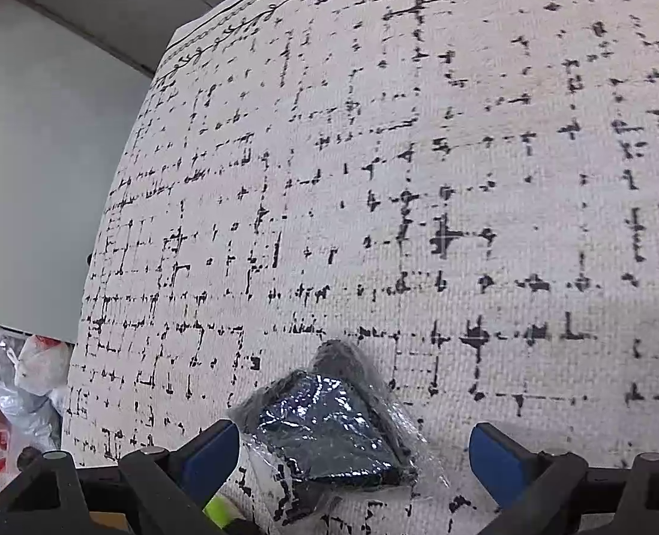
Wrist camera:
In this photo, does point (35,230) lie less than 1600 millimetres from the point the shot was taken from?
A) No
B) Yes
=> B
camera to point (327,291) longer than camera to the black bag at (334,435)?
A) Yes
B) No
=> A
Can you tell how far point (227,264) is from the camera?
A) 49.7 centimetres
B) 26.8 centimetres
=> B
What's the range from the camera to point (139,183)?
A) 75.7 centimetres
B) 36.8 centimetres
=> B
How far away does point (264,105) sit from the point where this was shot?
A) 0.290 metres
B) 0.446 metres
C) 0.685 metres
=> A
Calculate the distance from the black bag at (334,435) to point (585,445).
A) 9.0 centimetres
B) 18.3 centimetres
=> A
